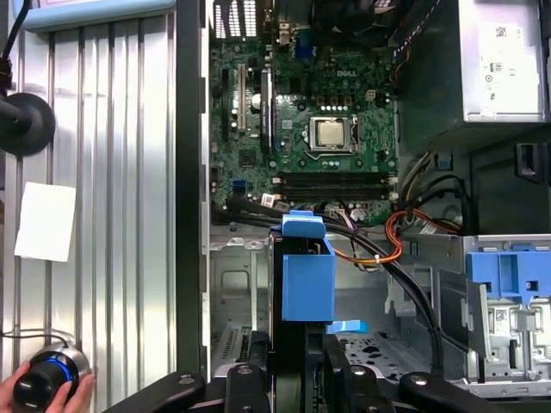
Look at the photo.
Is the spot at (196, 231) nearer the camera than the spot at (98, 315) is? (Y/N)
Y

what is distance of the spot at (103, 67) to the camera
Measure in centimetres. Tell me briefly.
45.7 centimetres from the camera.

What's the straight distance from the spot at (196, 231) over to the spot at (103, 67) in centimetres? Tell me briefly.
Straight line: 32.3 centimetres.

how far away is the spot at (368, 123) from the camera in this shot
Measure in centimetres. Tell me briefly.
It's roughly 44.9 centimetres from the lens.

